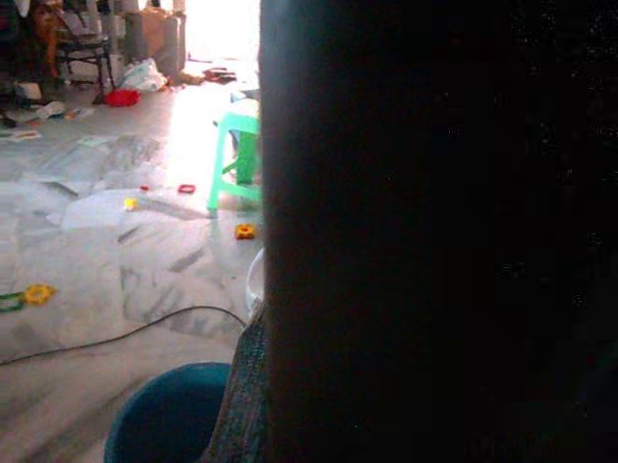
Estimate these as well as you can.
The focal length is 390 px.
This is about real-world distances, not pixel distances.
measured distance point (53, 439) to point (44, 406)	8.3 centimetres
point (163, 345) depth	102.4 centimetres
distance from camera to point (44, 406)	87.0 centimetres
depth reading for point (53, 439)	82.4 centimetres
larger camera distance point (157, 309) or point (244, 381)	Point (157, 309)
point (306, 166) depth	4.9 centimetres
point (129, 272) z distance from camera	124.3 centimetres
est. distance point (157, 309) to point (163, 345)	13.8 centimetres
